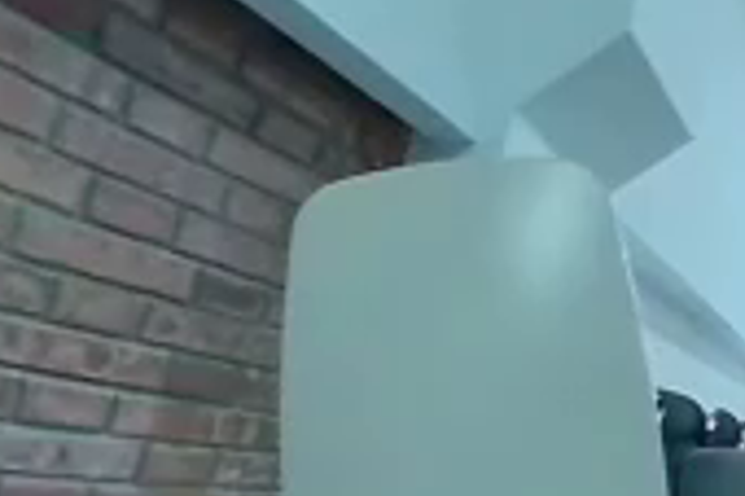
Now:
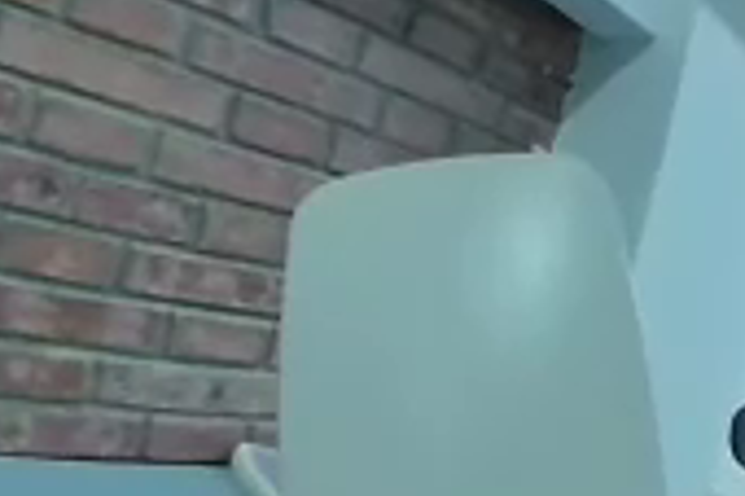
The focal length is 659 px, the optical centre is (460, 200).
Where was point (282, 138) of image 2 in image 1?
[134, 219]
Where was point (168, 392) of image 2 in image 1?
[17, 455]
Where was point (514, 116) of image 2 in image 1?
hidden
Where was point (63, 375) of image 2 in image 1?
out of view
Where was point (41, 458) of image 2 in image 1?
out of view
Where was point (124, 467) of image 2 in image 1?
out of view
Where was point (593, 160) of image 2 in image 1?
hidden
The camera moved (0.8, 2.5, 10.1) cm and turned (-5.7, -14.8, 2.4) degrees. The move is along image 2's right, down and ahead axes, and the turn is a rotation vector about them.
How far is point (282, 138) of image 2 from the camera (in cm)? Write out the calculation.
Match in image 1: (134, 219)
Lens distortion: too large to triangulate
Estimated depth ≈ 69.4 cm
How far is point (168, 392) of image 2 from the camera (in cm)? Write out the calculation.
Match in image 1: (17, 455)
Lens distortion: too large to triangulate
Estimated depth ≈ 64.3 cm
